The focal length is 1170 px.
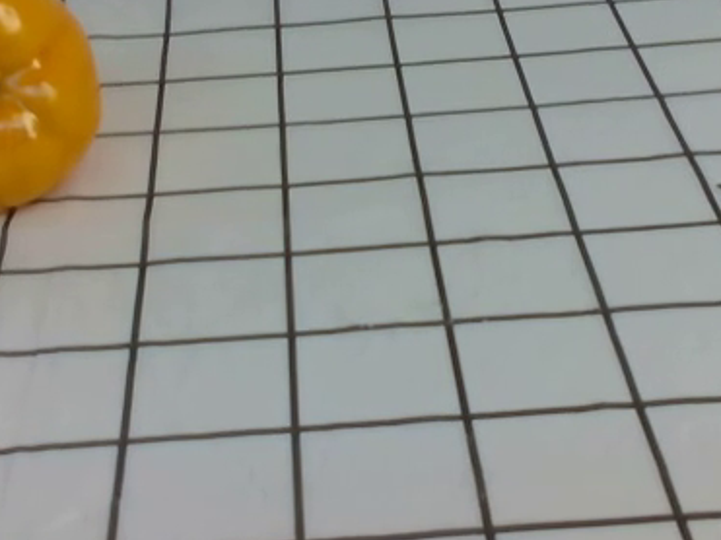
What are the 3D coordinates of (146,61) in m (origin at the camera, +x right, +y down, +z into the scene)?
(-0.094, -0.092, 0.517)

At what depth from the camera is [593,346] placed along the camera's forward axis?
38.0 centimetres

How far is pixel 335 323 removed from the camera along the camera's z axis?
1.274 ft

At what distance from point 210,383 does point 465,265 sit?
0.101 m

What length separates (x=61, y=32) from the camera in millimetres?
406

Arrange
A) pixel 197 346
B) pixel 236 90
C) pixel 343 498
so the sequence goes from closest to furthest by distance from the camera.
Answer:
pixel 343 498
pixel 197 346
pixel 236 90

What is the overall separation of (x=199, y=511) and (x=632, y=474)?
0.125m

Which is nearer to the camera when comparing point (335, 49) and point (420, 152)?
point (420, 152)

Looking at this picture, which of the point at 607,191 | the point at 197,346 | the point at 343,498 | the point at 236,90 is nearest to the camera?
the point at 343,498

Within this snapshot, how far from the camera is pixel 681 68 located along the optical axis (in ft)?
1.660

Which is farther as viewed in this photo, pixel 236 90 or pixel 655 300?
pixel 236 90

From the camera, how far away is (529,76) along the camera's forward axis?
50.2 centimetres

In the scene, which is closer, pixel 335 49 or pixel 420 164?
pixel 420 164

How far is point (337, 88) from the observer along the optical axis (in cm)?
49.8

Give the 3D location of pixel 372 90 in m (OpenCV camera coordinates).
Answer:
(0.005, -0.076, 0.496)

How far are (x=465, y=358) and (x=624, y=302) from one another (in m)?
0.061

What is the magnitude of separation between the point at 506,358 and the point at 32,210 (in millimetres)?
185

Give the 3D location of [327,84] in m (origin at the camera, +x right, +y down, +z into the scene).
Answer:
(-0.014, -0.079, 0.500)

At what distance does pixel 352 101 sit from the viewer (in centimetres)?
48.8

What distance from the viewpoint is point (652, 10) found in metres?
0.543

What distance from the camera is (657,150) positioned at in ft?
1.511

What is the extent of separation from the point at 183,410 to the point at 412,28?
0.246 metres

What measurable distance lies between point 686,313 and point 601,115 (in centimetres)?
11.7
